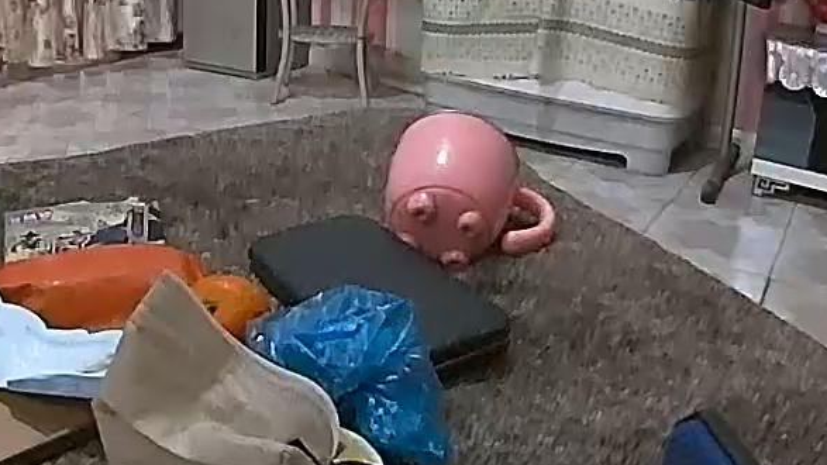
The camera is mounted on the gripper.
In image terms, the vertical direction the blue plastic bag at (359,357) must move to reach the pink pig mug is up.
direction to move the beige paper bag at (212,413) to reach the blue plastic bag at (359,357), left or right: right
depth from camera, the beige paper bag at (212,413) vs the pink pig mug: closer
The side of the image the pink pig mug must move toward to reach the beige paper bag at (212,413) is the left.
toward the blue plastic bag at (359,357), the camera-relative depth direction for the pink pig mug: closer
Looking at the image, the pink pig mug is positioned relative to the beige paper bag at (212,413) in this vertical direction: up.
